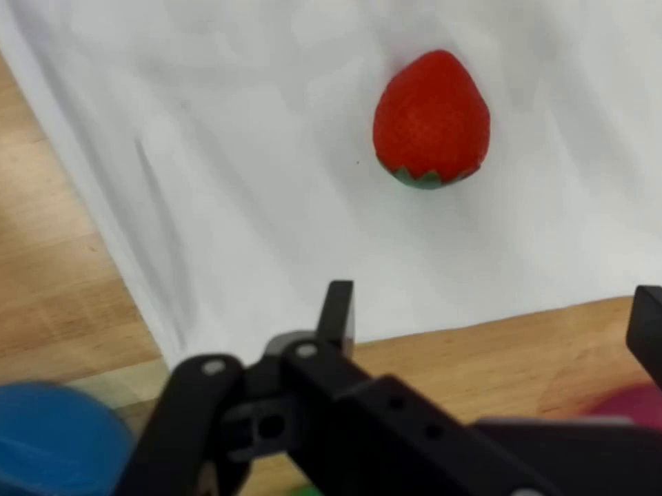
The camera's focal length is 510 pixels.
the red strawberry near (432, 117) width (real):
4.5 cm.
camera range to the blue bowl near (36, 441):
25.3 cm.
real distance the pink bowl near (639, 406) to the white cloth near (237, 171):
25.8 cm.
